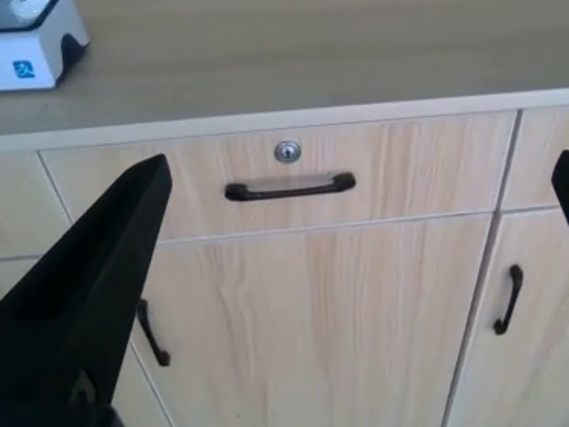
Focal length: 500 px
Comparing how far the spot at (182, 195) and the spot at (28, 385) are from the camera, the farther is the spot at (182, 195).
Comparing how far the spot at (37, 80) and the spot at (252, 375) are from the camera, the farther is the spot at (252, 375).
Comparing how far the spot at (84, 264) and the spot at (511, 316) are from the camera, the farther is the spot at (511, 316).
The spot at (192, 273) lies at roughly 59.9 centimetres from the camera.
The vector from the spot at (252, 375) to the spot at (511, 316) has a length of 38.6 centimetres.
